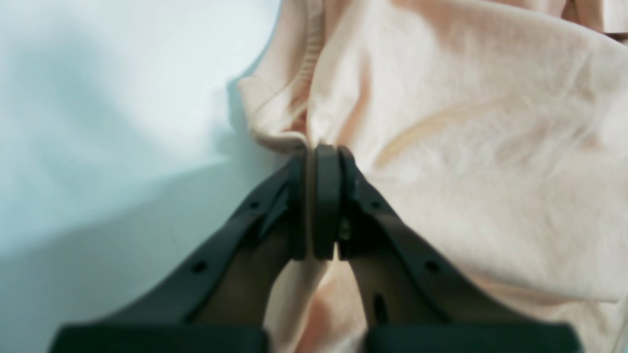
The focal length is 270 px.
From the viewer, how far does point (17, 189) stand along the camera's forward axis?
0.111 metres

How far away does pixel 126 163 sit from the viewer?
0.117 meters

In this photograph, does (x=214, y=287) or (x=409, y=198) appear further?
(x=409, y=198)

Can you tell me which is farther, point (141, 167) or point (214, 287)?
point (141, 167)

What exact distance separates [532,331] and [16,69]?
0.192 meters

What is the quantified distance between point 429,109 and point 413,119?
0.011 meters

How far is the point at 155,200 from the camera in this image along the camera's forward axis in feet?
0.392

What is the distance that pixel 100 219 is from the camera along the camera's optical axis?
0.383 feet

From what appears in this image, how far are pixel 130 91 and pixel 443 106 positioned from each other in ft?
0.506

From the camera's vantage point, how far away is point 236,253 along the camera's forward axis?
0.218 ft

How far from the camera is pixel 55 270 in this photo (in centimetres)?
11.2

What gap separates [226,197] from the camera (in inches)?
4.85

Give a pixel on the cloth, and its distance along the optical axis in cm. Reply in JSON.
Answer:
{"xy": [466, 147], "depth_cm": 14.2}

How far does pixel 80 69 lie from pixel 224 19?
6.7 cm

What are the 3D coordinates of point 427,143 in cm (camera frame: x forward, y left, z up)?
(13.8, -5.6, 1.9)

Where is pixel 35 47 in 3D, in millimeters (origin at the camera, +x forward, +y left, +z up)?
(113, 124, 58)

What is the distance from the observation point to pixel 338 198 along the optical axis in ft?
0.308
